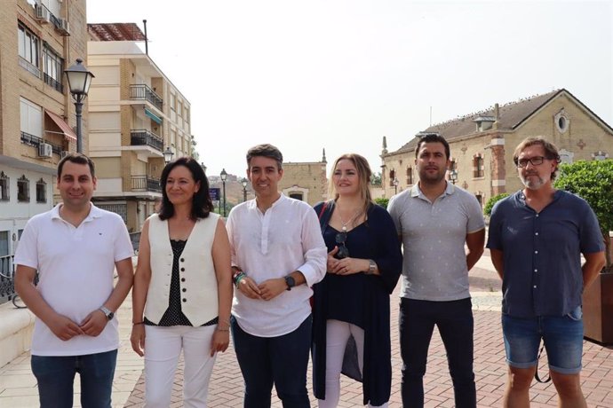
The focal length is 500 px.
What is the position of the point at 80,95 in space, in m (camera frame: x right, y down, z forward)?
(-4.37, -2.10, 9.74)

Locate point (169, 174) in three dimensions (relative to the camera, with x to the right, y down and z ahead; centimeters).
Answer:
(-90, -20, 331)

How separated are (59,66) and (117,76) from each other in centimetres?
1158

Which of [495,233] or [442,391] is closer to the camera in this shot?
[495,233]

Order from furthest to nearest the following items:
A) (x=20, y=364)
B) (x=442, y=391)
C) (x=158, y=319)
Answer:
(x=20, y=364) → (x=442, y=391) → (x=158, y=319)

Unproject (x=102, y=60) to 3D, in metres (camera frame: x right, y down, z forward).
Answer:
(-13.22, -9.30, 32.69)

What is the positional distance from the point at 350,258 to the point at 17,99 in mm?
17540

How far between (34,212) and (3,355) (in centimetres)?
1531

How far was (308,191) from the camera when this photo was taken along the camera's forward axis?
5772 centimetres

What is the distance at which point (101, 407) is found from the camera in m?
3.17

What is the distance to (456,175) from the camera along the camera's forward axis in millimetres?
35625

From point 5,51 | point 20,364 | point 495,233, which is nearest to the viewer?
point 495,233

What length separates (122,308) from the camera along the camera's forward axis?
9922mm

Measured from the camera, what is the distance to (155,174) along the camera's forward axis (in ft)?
125

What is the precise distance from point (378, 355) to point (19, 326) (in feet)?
16.2

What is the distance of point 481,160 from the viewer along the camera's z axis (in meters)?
38.3

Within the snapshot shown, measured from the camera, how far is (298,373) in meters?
3.35

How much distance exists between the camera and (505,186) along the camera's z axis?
3653 cm

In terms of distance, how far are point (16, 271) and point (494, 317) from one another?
742cm

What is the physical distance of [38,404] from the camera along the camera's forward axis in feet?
15.5

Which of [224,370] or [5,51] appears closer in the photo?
[224,370]

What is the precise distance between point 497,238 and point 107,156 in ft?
107

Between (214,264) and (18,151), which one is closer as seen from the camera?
(214,264)
